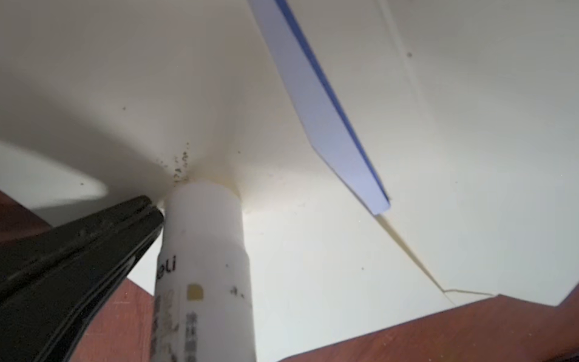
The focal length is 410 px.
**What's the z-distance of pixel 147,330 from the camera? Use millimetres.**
about 174 mm

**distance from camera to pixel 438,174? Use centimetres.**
about 13.2 cm

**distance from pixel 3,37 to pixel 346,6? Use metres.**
about 0.076 m

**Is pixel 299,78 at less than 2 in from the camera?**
no

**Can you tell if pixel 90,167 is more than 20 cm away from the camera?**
no

